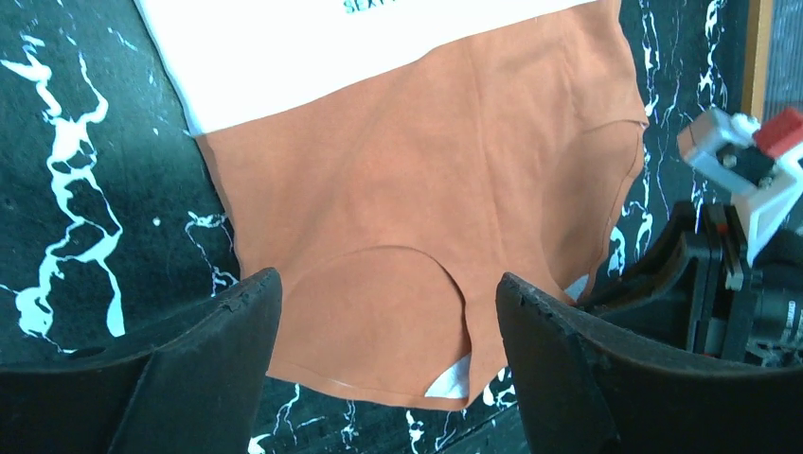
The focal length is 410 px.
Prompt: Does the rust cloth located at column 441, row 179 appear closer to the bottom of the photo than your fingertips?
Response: no

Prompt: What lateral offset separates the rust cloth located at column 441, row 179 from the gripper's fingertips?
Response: right 1.2 inches

